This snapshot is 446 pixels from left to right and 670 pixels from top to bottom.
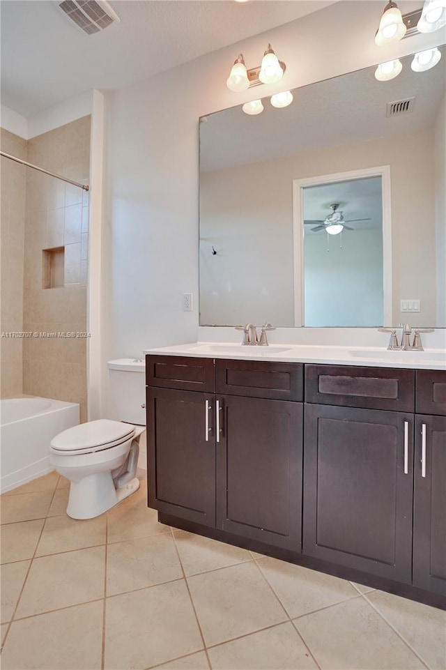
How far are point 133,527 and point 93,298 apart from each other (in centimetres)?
159

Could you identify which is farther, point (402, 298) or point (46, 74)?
point (46, 74)

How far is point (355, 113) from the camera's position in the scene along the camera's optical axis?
5.46 ft

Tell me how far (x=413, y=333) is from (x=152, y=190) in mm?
1838

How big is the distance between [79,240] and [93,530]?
6.59 feet

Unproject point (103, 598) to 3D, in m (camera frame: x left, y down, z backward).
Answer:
(0.43, 0.95, -1.20)

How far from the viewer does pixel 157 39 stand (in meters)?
1.96

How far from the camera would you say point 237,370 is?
1.40 meters

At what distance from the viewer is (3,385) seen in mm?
2770

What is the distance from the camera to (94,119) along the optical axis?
2.45m

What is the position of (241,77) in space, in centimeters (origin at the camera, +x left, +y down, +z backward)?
(-10, -144, -185)

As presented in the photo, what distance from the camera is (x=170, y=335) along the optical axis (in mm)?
2213

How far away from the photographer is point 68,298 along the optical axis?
2654mm

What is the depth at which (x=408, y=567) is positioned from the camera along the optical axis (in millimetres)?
1132

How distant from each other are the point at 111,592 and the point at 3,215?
287 cm

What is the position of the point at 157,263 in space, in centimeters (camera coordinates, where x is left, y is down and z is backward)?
(45, -49, -226)

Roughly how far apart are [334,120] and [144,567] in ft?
7.48

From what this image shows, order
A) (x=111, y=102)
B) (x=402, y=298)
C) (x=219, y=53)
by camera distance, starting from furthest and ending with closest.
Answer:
(x=111, y=102) → (x=219, y=53) → (x=402, y=298)

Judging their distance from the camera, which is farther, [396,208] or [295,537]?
[396,208]

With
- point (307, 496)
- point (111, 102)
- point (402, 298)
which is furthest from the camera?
point (111, 102)

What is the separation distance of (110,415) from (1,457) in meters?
0.69

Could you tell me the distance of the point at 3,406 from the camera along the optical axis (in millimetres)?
2574

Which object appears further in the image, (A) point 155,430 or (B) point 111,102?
(B) point 111,102
